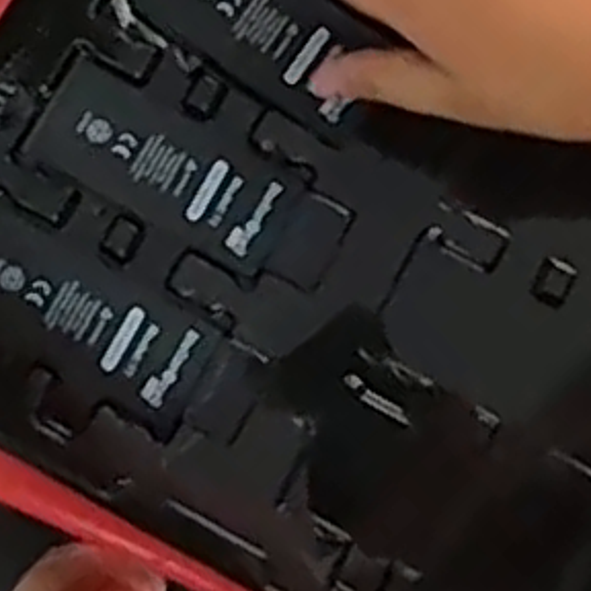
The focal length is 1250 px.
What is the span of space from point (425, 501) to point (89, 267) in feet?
0.489

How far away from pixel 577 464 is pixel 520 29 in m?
0.167

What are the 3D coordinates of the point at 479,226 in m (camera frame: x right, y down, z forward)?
(0.069, -0.026, 0.467)

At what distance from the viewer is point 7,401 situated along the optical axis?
1.515 feet

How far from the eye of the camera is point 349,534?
0.458 meters

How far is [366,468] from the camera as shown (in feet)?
1.511

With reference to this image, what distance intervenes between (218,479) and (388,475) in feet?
0.201

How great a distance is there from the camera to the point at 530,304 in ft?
1.531

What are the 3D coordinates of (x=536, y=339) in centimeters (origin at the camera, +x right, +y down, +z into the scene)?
(8.9, 1.6, 46.5)

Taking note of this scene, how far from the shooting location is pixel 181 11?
466 millimetres

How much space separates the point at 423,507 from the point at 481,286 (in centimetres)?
8.3

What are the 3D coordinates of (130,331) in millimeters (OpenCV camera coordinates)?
(-60, 13, 463)

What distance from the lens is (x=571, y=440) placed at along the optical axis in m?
0.459

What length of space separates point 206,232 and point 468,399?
11.4 cm

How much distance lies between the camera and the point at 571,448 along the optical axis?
1.505ft

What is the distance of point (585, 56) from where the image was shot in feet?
1.222

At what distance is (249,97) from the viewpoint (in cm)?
46.5

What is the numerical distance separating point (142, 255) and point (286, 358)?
0.214ft
